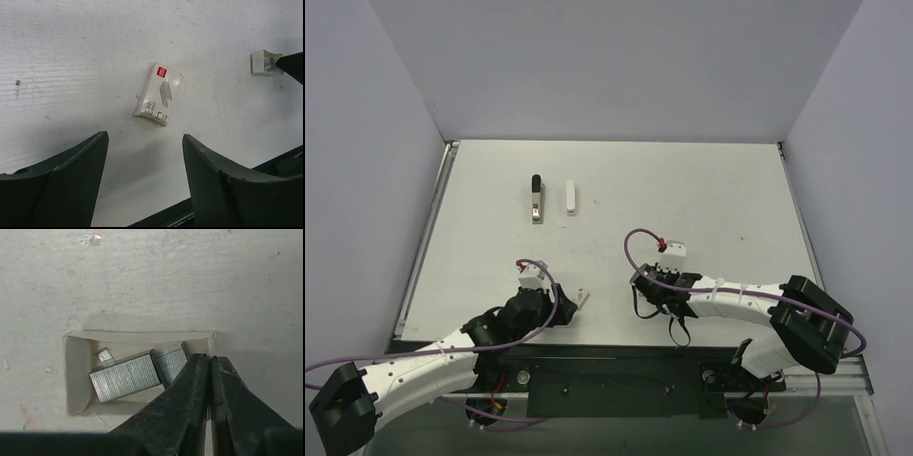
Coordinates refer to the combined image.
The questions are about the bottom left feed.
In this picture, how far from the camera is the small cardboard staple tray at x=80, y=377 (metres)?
0.167 m.
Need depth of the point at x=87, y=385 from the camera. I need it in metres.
0.169 m.
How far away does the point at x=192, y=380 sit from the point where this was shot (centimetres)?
11.5 cm.
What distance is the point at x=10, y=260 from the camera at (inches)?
6.6 in.
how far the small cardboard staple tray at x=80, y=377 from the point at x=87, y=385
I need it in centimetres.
0.4 cm.
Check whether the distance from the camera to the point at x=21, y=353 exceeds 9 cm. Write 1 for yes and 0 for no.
1
